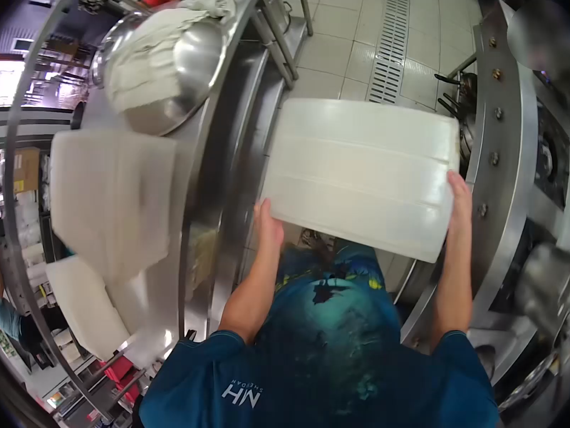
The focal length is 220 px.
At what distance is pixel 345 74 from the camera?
110.0 cm

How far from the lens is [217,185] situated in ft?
2.60

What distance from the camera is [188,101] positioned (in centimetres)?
44.3

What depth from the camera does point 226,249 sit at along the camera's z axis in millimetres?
1129

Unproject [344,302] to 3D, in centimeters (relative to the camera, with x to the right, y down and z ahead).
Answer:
(10.4, 15.8, 35.9)

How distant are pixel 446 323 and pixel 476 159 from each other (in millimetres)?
623

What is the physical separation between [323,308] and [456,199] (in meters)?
0.35

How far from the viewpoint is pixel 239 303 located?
0.41m

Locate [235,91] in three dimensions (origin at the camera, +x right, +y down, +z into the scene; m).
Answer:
(-0.187, -0.453, 0.713)

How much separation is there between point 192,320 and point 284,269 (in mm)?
662

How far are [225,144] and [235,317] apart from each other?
597 millimetres

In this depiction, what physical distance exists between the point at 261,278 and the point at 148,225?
28.4 centimetres

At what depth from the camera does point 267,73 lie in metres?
0.96

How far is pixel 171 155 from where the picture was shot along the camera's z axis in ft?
1.53

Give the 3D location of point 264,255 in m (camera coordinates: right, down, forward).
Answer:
(-0.046, 0.092, 0.484)

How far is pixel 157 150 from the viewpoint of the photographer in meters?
0.40

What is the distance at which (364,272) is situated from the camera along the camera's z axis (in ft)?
1.83
